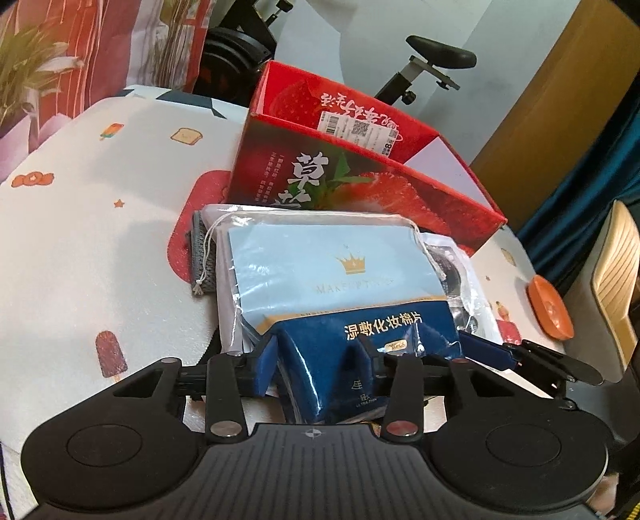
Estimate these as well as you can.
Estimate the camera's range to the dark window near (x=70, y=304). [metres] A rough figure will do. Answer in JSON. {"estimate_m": null}
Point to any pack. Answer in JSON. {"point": [352, 304]}
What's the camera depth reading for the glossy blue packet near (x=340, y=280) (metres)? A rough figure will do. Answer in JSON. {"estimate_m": 0.19}
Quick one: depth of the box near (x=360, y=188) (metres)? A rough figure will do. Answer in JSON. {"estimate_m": 0.26}
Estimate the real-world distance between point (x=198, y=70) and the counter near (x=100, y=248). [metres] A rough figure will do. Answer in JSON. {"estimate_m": 0.79}
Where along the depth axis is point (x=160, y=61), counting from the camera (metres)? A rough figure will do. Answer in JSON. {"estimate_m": 0.49}
